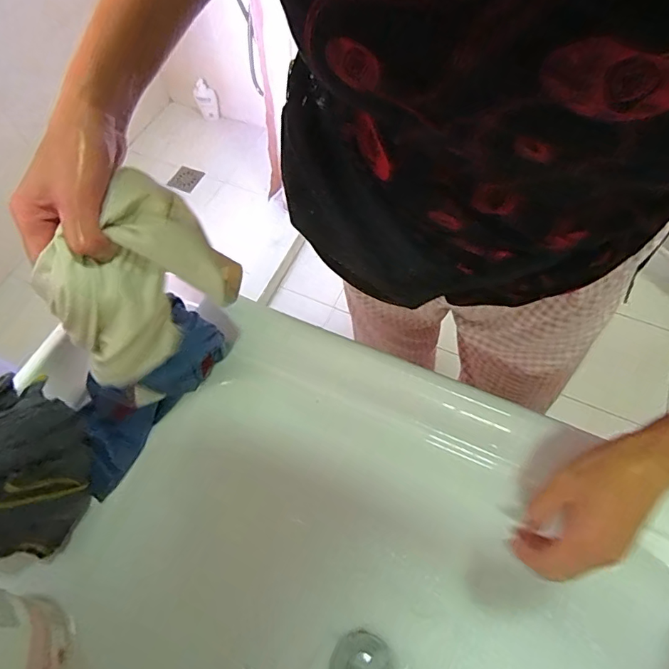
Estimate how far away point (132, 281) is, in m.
0.35
